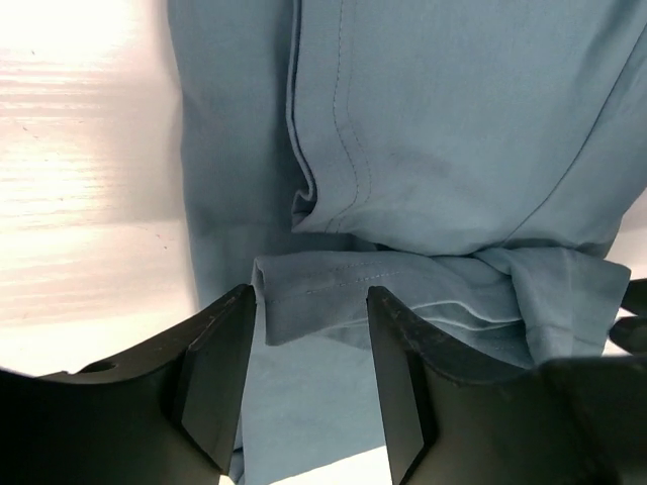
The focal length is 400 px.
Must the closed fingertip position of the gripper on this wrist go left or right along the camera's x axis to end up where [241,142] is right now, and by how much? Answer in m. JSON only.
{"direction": "left", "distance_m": 0.027}

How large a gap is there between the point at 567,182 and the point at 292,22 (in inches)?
6.94

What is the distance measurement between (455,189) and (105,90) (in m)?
0.151

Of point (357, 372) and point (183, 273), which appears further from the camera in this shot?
point (357, 372)

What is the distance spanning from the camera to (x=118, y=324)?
0.601ft

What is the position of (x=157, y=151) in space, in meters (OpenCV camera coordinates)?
(-0.063, -0.036, 0.147)

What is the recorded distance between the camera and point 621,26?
177mm

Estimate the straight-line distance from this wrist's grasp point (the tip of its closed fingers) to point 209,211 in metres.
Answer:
0.054

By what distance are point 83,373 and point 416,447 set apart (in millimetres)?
61

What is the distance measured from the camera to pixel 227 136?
14.8 centimetres

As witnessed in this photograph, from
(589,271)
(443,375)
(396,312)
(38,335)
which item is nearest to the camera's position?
(443,375)

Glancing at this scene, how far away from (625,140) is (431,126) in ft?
0.437

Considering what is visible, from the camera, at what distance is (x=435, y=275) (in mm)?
194

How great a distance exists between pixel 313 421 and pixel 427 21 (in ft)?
0.693

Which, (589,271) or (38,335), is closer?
(38,335)

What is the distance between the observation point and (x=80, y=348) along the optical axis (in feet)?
0.599

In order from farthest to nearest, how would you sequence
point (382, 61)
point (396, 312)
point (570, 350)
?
point (570, 350) → point (382, 61) → point (396, 312)

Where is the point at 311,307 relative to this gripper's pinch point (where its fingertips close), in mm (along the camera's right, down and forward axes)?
(0, 8, 15)

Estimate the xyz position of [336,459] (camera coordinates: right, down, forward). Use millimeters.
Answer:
(7, 143, 267)

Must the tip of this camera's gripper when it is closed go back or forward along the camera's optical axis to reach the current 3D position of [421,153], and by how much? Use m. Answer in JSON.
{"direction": "forward", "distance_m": 0.026}

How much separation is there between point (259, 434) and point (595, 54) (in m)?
0.263

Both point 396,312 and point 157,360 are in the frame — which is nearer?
point 157,360

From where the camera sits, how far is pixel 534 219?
226 mm

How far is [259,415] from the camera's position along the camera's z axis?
0.737 ft

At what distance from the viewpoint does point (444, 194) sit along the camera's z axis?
0.621 feet

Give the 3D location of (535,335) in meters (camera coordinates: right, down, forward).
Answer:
(0.108, 0.045, 0.203)

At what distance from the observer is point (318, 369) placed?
219 millimetres
